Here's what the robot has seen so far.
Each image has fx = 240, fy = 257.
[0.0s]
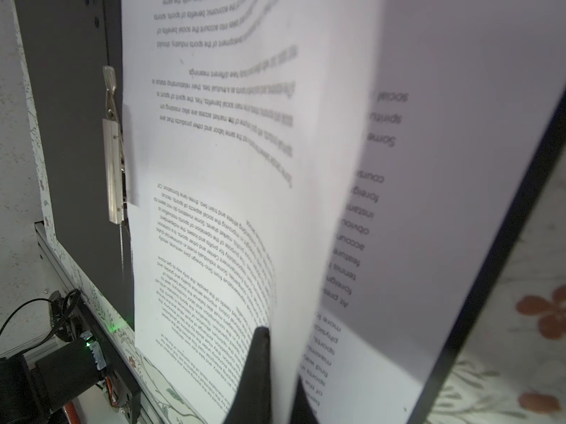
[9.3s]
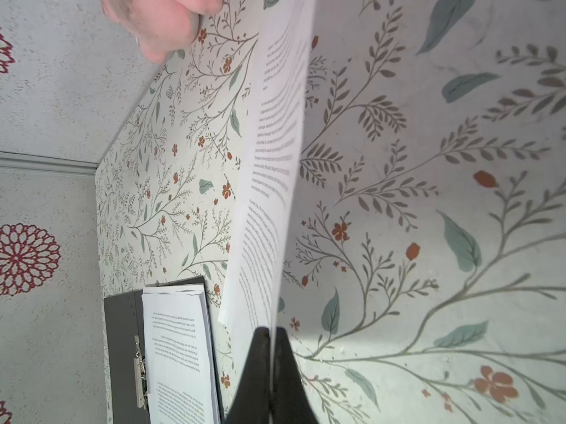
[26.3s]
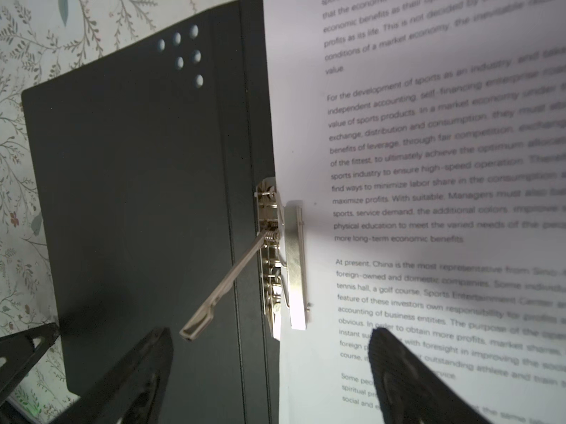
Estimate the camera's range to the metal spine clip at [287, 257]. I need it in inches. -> 5.9 inches
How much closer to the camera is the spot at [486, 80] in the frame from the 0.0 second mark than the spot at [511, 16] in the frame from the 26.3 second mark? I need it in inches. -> 1.4 inches
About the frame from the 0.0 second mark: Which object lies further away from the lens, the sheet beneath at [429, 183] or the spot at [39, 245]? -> The spot at [39, 245]
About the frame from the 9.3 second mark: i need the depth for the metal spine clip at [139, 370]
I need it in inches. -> 15.5 inches
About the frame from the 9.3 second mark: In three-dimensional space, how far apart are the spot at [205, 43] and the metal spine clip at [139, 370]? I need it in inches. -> 19.1 inches
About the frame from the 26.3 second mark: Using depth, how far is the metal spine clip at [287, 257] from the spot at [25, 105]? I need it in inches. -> 12.2 inches
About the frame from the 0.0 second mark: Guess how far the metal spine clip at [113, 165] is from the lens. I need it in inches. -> 6.1 inches
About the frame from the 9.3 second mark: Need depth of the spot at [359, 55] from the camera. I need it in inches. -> 6.5 inches
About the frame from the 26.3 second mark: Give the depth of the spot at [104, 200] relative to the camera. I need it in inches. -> 8.0 inches
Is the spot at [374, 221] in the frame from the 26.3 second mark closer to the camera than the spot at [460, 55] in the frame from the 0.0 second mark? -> No
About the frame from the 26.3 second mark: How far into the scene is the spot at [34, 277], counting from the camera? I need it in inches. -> 10.3 inches
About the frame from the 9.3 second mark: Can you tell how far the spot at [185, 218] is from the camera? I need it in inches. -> 12.8 inches
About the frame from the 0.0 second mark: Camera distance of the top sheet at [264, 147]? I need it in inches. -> 4.1 inches
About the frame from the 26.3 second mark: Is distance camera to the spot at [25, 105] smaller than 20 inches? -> Yes
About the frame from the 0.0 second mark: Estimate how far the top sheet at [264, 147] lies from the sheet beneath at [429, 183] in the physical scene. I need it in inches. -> 2.5 inches
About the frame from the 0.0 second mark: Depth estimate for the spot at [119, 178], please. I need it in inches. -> 6.3 inches
